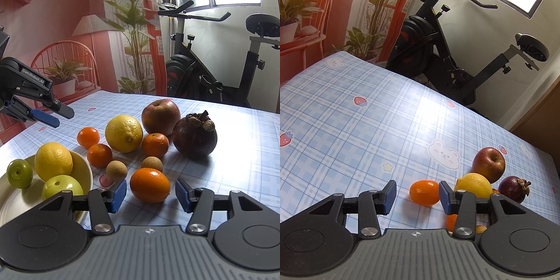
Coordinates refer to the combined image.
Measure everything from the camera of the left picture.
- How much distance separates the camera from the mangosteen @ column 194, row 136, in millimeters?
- 184 mm
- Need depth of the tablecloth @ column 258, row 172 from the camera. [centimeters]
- 16.0 cm
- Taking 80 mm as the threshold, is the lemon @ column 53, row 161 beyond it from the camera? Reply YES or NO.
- YES
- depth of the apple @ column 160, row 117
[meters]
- 0.236 m
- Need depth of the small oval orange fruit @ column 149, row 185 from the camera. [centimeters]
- 13.0 cm
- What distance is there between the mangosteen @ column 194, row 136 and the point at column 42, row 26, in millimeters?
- 971 mm
